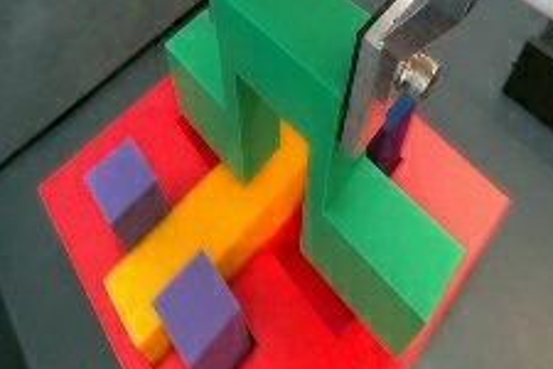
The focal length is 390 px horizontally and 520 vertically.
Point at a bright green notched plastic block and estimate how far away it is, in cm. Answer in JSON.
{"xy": [283, 40], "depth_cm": 13.7}
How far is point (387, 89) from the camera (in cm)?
11.9
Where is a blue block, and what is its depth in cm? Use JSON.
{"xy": [205, 321], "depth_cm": 17.1}
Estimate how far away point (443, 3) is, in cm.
9.4
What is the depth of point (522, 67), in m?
0.330
